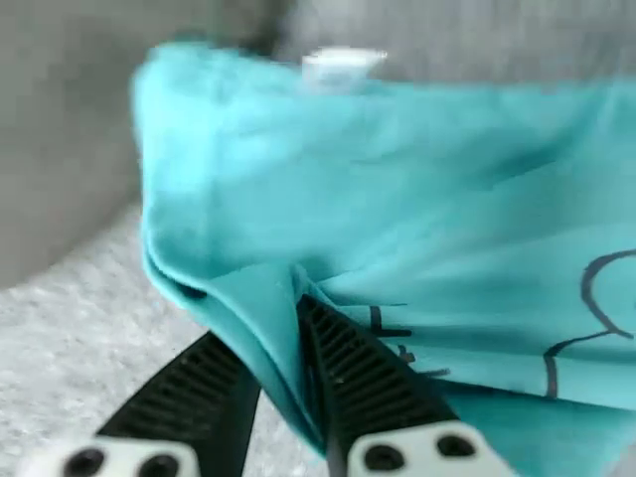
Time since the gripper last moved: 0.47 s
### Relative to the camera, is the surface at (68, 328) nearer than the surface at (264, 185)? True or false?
False

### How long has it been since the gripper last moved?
It has been 0.47 s since the gripper last moved.

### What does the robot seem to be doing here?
It seems to be gripping and handling a piece of fabric, perhaps to fold or move it.

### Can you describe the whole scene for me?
A gripper with two dark, ridged fingers is at a piece of teal cloth that has black line markings and a small white tag at its edge. The cloth lies over a speckled light grey surface, with a darker grey area in the upper left. The picture is somewhat blurry.

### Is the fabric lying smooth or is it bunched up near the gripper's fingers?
Bunched up and creased

